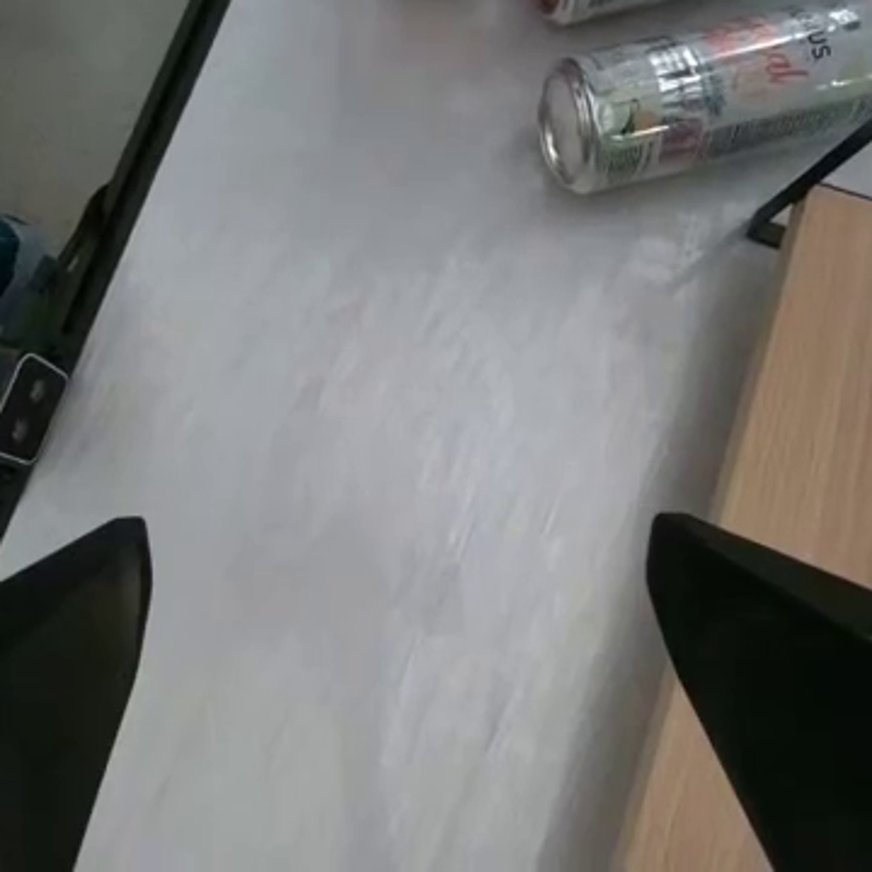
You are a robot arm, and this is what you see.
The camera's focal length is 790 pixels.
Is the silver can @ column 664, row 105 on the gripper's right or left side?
Right!
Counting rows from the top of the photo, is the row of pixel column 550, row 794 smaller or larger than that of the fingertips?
Larger.
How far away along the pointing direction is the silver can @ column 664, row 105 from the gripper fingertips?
Approximately 9.6 inches.
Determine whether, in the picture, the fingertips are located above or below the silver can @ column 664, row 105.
Below.
